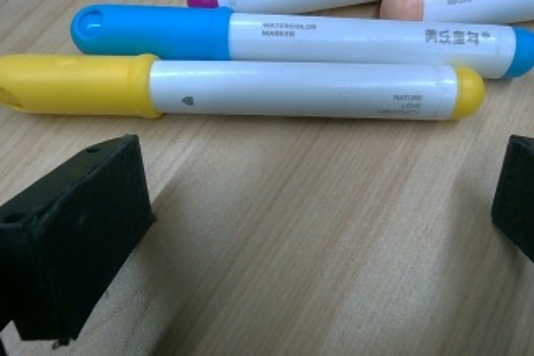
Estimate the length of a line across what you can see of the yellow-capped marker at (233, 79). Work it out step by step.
Real size ≈ 1.4 cm
Edge pixels: (233, 113), (234, 61)
Apparent size = sqrt((234 - 233)^2 + (113 - 61)^2) = 52 px
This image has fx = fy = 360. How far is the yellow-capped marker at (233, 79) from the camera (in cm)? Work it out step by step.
Distance = focal length * real size / apparent size = 360 * 1.4 / 52 = 9.7 cm
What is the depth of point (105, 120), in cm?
10.6
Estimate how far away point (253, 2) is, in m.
0.108
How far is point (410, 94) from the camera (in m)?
0.096
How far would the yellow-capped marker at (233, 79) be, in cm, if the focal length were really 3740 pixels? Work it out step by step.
Distance = focal length * real size / apparent size = 3740 * 1.4 / 52 = 100.7 cm
